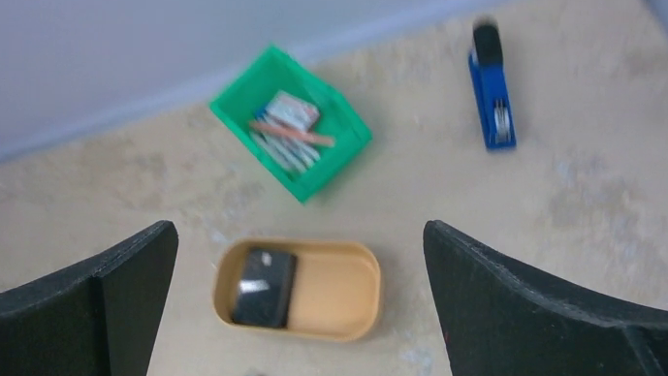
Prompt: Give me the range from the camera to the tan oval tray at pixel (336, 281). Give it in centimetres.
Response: 47.5 cm.

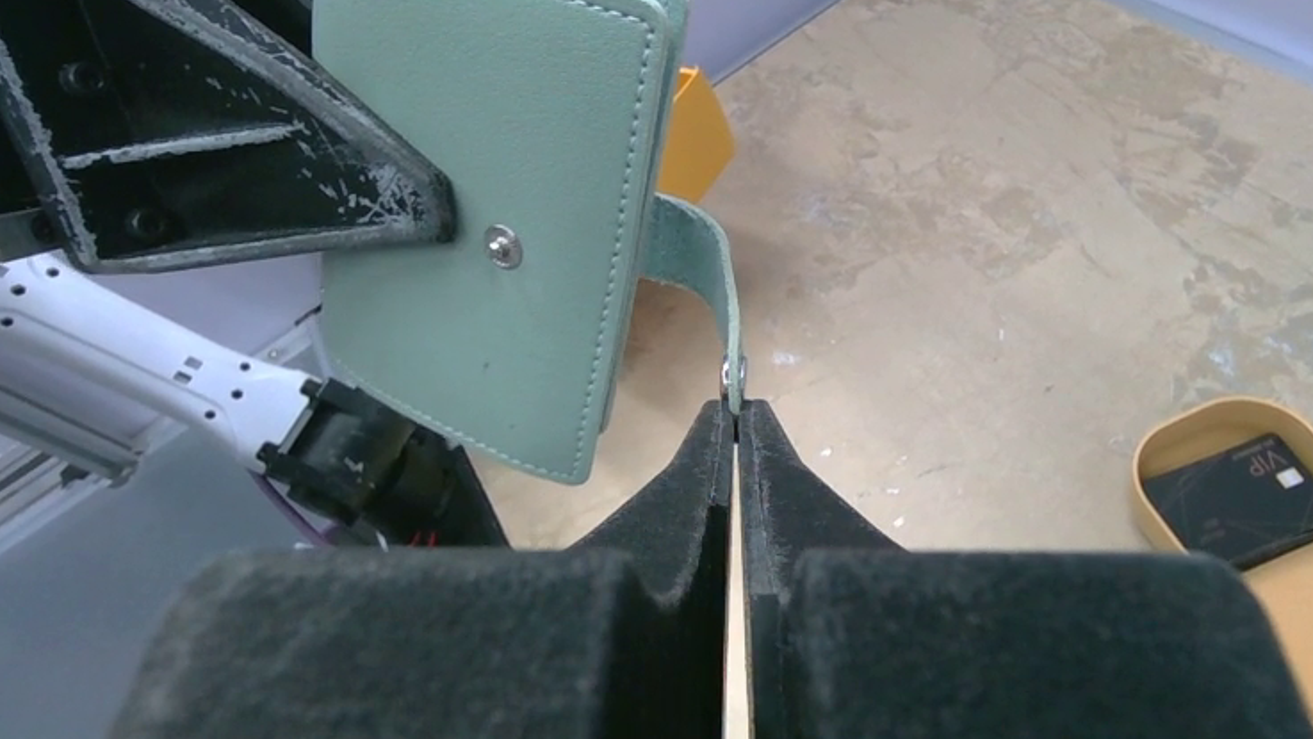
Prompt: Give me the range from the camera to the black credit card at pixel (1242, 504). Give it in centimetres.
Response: 42.7 cm.

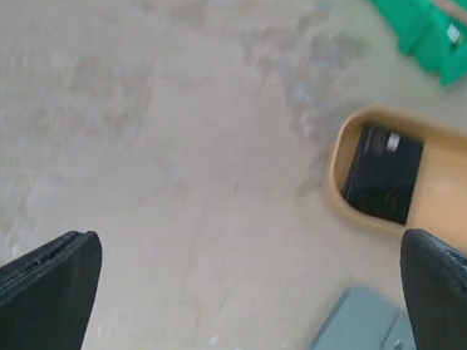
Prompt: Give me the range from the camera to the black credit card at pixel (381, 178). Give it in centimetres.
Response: 46.3 cm.

